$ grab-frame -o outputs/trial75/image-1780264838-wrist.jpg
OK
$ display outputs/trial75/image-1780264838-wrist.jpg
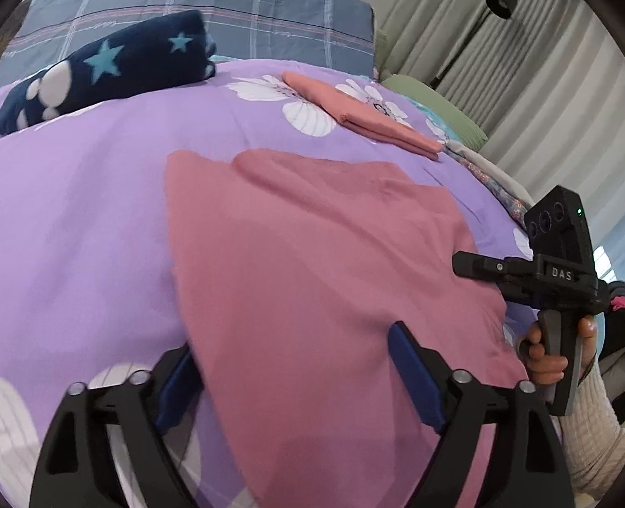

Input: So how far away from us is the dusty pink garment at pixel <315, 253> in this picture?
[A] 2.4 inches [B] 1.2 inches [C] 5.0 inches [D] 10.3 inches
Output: C
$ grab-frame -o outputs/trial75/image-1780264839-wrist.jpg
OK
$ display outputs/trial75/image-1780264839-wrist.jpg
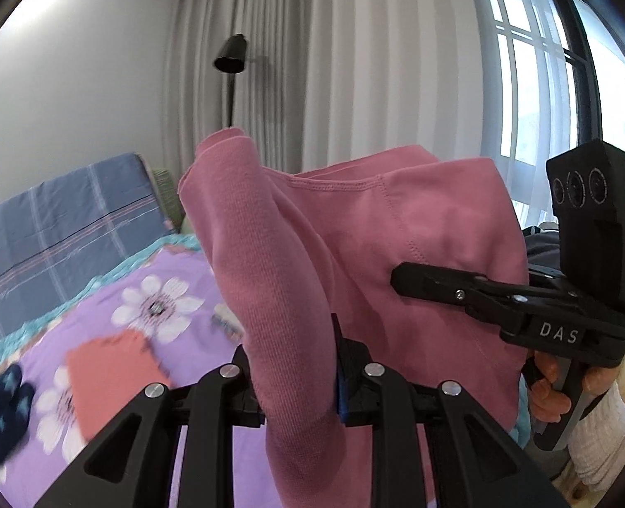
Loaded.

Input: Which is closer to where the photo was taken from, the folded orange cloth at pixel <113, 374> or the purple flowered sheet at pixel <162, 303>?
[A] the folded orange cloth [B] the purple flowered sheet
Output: A
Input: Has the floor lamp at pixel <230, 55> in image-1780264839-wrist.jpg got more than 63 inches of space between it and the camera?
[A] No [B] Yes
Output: A
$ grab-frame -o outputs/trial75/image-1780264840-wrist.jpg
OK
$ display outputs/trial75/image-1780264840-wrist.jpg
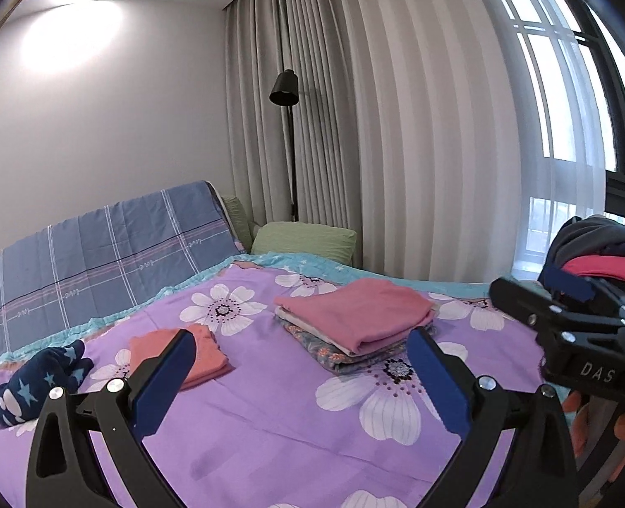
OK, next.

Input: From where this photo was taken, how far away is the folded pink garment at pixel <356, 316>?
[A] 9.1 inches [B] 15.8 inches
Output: B
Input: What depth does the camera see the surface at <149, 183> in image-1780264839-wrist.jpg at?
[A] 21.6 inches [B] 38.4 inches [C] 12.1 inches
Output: B
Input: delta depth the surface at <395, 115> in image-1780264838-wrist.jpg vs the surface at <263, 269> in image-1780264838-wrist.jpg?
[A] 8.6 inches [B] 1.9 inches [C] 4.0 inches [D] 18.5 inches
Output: D
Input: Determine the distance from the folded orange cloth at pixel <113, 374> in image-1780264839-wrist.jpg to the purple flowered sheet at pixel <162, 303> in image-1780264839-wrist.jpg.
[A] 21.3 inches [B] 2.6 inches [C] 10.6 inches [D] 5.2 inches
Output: C
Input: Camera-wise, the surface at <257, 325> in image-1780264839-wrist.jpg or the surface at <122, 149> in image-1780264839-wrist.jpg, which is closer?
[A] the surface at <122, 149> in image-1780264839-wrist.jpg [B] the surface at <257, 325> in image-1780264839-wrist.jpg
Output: B
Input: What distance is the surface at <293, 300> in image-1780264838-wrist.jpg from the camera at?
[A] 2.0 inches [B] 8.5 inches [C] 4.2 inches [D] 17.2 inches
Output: C
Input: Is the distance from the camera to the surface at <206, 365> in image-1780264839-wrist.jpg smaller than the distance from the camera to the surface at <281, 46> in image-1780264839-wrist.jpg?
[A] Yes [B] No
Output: A
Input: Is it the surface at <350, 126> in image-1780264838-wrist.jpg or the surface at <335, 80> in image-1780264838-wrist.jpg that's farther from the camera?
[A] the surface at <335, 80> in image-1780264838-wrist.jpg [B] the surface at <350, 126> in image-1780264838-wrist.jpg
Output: A
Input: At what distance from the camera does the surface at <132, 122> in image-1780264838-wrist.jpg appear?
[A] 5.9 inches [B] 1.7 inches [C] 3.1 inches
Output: A
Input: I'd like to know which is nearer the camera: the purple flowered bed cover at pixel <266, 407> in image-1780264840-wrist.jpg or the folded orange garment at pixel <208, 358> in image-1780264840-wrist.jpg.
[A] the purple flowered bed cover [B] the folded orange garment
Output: A
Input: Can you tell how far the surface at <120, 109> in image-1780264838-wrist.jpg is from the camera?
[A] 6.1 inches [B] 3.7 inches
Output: A
